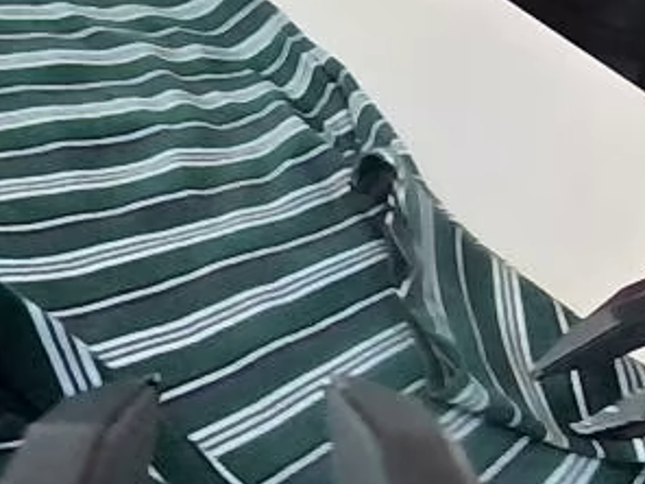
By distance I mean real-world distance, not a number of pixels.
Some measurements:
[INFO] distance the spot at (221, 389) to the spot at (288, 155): 148 millimetres
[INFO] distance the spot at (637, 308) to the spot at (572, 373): 31 millimetres
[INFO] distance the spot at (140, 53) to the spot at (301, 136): 88 millimetres
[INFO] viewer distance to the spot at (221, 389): 189 millimetres
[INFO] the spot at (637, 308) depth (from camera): 247 millimetres
